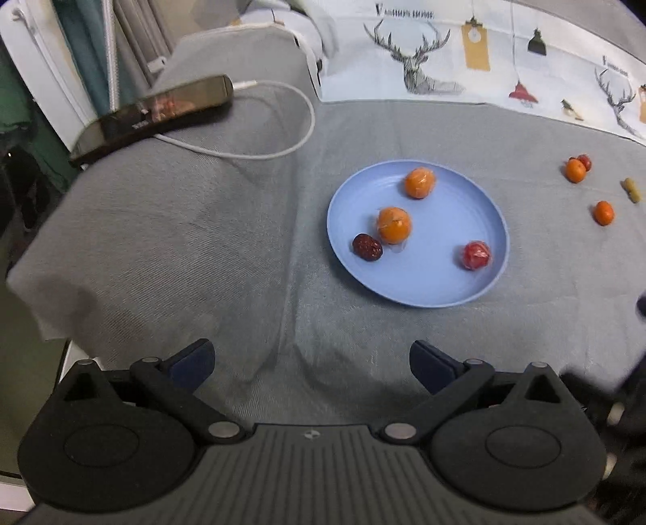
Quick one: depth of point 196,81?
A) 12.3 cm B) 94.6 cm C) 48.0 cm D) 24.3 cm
D
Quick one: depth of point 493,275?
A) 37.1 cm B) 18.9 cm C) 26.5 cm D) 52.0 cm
C
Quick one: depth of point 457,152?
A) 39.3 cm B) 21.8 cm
A
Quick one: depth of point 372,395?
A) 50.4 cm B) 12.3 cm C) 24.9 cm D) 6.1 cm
C
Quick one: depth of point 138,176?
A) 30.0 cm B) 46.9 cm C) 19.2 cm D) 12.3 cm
C
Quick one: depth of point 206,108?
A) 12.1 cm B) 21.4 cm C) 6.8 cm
B
